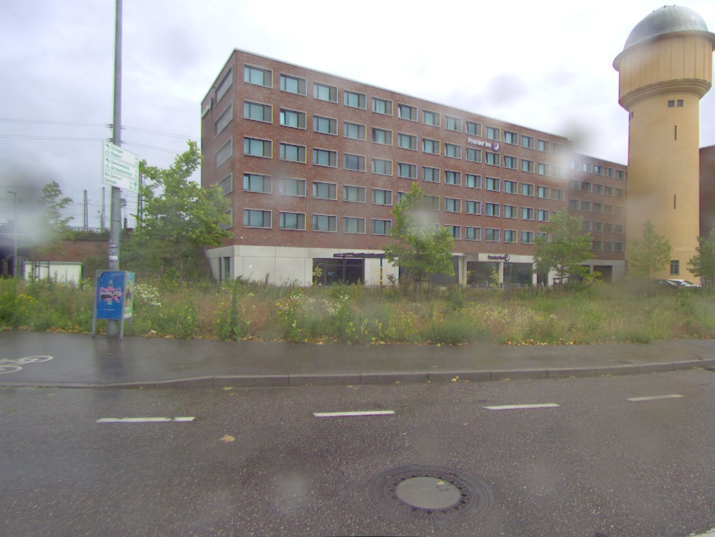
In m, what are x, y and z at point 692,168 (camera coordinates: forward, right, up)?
(58.17, 45.78, 13.16)

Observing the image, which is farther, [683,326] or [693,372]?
[683,326]

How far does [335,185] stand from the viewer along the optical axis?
42968mm

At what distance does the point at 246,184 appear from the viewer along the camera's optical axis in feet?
127

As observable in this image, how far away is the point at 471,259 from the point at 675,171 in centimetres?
3166

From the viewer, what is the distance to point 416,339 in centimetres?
881

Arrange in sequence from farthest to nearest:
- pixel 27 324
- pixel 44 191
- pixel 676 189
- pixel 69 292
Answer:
pixel 676 189 > pixel 44 191 > pixel 69 292 > pixel 27 324

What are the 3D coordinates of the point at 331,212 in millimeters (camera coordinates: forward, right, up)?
(42841, -2477, 5155)

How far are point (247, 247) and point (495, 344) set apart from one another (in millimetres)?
32372

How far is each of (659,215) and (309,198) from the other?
4830 cm

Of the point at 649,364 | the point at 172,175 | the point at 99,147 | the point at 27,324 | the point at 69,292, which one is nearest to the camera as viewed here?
the point at 649,364

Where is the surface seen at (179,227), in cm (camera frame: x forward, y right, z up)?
(1717, -679, 150)

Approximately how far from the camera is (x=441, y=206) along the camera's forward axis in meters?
49.8

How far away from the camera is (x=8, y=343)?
9788 mm

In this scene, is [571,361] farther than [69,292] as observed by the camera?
No

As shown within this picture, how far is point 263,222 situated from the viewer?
39.6 meters

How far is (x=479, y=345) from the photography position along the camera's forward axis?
904 centimetres

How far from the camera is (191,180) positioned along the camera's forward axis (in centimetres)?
1717

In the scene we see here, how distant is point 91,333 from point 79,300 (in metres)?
3.15

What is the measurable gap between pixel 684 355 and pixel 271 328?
26.4 ft

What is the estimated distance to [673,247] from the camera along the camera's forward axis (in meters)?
57.3

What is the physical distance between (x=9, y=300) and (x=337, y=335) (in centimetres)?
719
